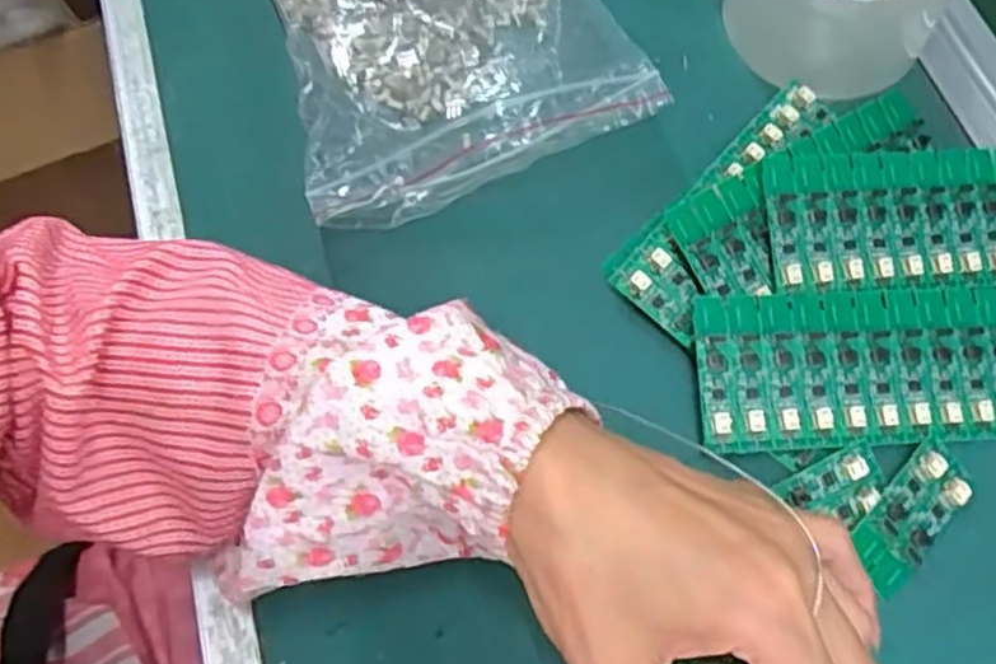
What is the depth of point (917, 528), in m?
0.323
